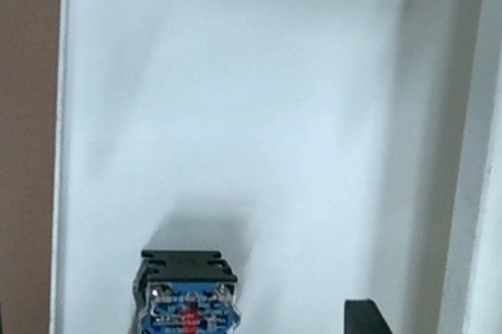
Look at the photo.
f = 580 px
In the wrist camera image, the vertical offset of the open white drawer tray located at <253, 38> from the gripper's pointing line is 7.6 cm up.
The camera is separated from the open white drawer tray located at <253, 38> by 22.3 cm.
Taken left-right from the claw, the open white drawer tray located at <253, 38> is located 2.8 cm right.
